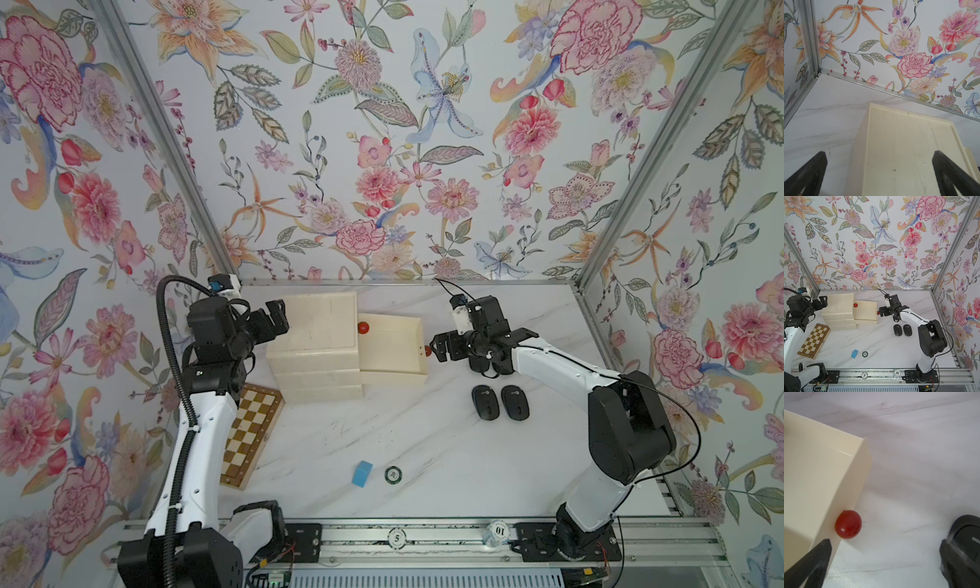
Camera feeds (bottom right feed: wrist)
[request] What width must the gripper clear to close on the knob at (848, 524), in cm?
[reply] 3.1 cm.
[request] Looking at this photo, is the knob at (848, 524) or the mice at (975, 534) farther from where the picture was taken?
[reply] The mice.
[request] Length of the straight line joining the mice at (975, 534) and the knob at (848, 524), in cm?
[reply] 17.0 cm.
